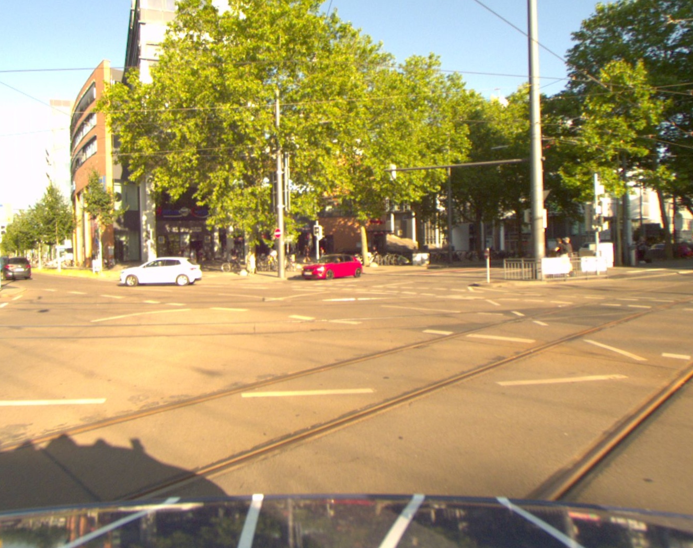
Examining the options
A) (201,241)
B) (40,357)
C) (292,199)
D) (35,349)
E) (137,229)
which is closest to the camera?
(40,357)

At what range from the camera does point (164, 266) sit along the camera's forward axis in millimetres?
22219

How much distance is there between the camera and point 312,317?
11.8 metres

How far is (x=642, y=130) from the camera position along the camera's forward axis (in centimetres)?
2870

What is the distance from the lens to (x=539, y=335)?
9828 mm

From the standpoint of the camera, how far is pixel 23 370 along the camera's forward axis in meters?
6.23

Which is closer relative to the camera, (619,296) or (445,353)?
(445,353)

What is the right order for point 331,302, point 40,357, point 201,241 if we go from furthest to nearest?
1. point 201,241
2. point 331,302
3. point 40,357

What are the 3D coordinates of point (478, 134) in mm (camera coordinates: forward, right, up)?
(50181, 12383, 13940)

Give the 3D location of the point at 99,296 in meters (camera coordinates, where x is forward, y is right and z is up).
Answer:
(16.86, -9.56, -0.90)

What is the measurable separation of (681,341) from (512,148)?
46537 millimetres

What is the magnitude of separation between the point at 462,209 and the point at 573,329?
46.3 metres

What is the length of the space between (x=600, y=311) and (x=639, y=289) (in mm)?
7477

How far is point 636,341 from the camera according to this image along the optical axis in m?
9.35

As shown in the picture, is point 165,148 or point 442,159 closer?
point 165,148

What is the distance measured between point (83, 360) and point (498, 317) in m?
9.42

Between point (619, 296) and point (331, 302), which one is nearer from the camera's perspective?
point (331, 302)

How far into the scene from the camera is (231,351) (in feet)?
25.7

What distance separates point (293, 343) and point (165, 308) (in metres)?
6.44

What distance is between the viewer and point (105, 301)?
15197 mm

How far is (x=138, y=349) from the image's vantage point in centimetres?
783

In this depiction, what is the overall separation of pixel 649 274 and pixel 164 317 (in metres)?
25.3

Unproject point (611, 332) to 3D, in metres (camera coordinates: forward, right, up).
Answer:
(10.28, 4.87, -1.10)
